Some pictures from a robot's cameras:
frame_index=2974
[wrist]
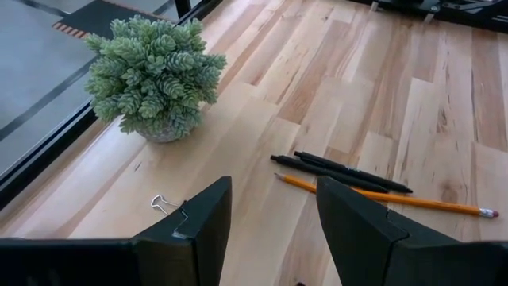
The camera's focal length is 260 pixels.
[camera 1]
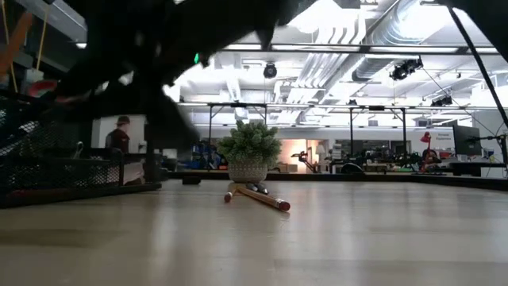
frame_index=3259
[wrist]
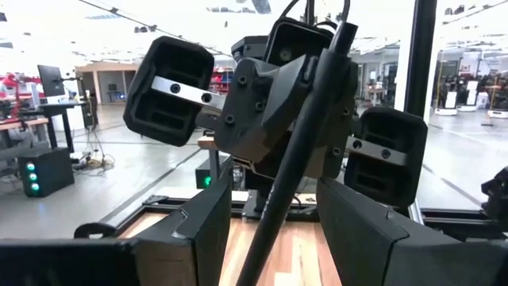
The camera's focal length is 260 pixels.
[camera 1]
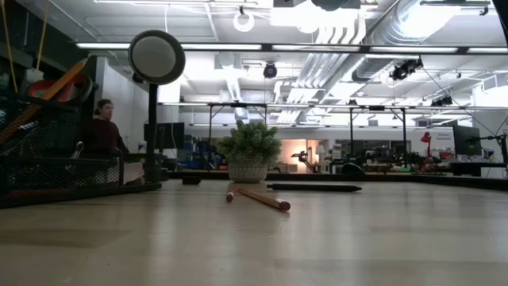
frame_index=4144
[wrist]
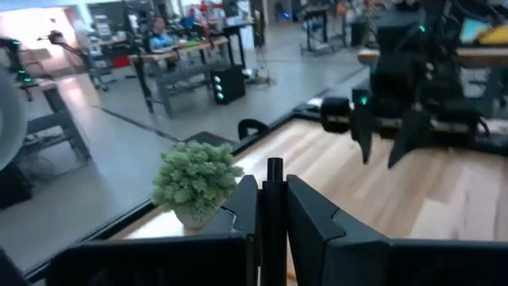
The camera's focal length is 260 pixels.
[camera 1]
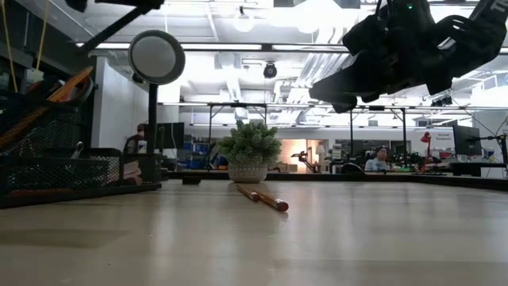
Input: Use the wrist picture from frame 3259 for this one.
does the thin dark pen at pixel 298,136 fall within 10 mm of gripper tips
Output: No
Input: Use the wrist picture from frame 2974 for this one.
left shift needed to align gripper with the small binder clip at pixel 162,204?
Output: Yes
